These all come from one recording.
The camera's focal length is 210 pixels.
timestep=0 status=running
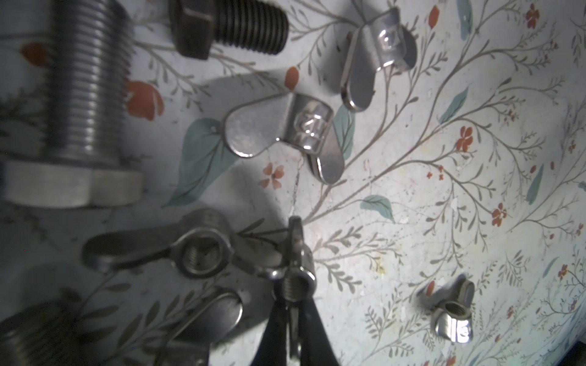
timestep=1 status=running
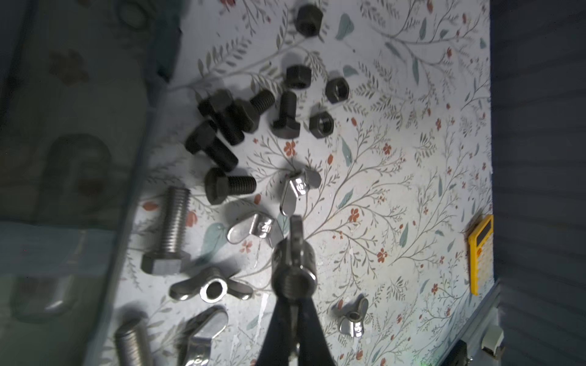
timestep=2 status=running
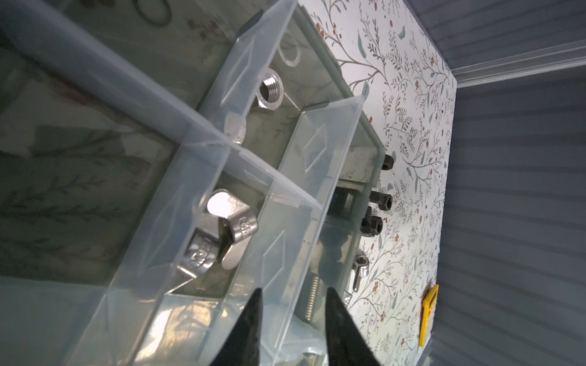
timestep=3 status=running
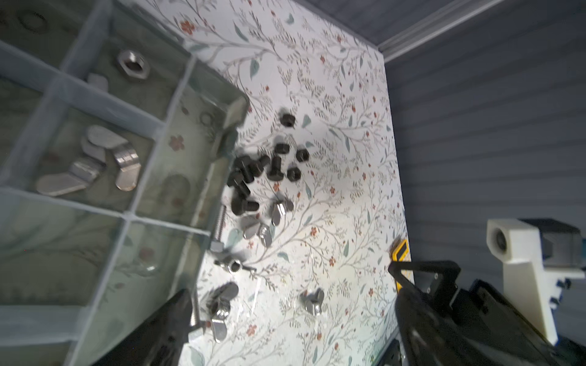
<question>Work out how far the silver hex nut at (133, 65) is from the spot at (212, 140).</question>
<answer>9.6 centimeters.</answer>
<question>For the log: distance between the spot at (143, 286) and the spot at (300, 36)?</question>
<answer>42.0 centimeters.</answer>
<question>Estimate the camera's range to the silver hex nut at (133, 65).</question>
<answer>19.8 centimeters.</answer>
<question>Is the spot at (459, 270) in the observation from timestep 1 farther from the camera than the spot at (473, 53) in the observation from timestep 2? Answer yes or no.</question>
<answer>No.</answer>
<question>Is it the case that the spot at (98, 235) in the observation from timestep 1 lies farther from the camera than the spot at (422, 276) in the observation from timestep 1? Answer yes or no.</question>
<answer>No.</answer>
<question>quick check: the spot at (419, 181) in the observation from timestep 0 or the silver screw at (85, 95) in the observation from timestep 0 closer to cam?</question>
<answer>The silver screw at (85, 95) in the observation from timestep 0.</answer>
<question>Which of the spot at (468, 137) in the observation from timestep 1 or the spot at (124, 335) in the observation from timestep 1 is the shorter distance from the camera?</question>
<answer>The spot at (124, 335) in the observation from timestep 1.</answer>
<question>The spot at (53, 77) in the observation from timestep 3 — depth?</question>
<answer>13.2 centimeters.</answer>
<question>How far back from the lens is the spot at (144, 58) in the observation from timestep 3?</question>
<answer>20.1 centimeters.</answer>
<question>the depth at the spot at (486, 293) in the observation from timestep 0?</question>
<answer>17.0 centimeters.</answer>
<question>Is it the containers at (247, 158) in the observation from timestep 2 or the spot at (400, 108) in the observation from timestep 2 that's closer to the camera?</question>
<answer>The containers at (247, 158) in the observation from timestep 2.</answer>
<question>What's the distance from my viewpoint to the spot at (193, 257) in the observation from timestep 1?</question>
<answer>15.0 centimeters.</answer>
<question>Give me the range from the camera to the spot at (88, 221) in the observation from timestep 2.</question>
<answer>9.1 centimeters.</answer>
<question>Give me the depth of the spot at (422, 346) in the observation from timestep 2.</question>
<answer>54.7 centimeters.</answer>
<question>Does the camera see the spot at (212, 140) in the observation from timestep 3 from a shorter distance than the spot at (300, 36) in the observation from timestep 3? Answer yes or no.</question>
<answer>Yes.</answer>
